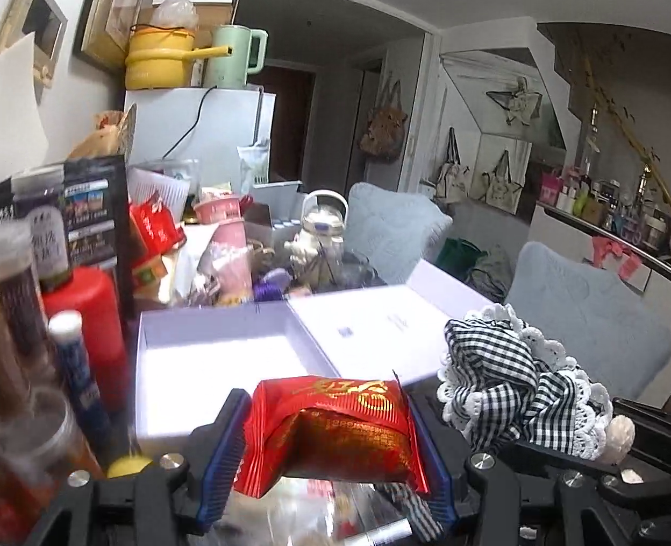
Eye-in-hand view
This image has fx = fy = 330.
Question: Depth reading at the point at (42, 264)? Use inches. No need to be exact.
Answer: 8 inches

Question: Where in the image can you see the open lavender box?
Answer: (217, 366)

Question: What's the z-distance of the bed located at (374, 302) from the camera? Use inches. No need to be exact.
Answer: bed not visible

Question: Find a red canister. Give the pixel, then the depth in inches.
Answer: (89, 320), 10 inches

